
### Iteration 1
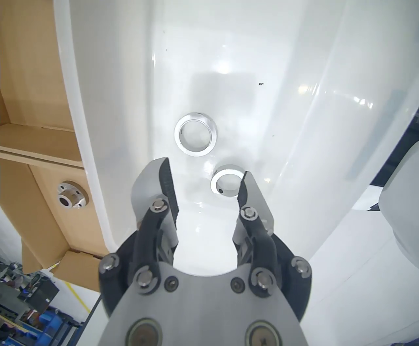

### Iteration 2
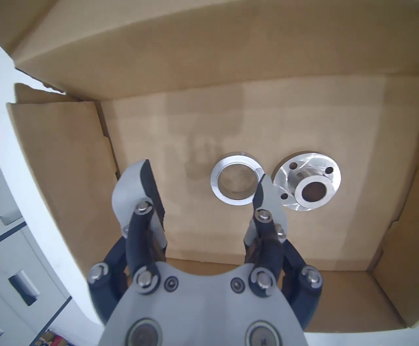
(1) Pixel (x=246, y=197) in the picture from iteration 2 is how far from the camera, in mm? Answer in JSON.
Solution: {"answer_mm": 147}
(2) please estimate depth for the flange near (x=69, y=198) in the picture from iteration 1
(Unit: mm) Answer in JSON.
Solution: {"answer_mm": 250}
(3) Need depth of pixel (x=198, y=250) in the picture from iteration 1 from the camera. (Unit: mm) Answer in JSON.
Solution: {"answer_mm": 302}
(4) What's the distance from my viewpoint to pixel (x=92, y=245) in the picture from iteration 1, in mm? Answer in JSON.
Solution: {"answer_mm": 348}
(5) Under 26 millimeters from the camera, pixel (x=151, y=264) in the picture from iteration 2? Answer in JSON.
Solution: {"answer": false}
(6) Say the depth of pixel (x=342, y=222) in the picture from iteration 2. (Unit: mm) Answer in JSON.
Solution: {"answer_mm": 148}
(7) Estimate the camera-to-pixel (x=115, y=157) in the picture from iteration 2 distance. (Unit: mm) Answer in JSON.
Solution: {"answer_mm": 170}
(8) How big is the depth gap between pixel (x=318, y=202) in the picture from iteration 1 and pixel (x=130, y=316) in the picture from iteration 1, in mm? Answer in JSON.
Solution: {"answer_mm": 167}
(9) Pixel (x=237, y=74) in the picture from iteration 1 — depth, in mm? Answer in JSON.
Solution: {"answer_mm": 154}
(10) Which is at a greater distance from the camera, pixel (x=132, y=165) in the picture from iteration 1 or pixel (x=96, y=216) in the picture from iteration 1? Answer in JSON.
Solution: {"answer": "pixel (x=96, y=216) in the picture from iteration 1"}
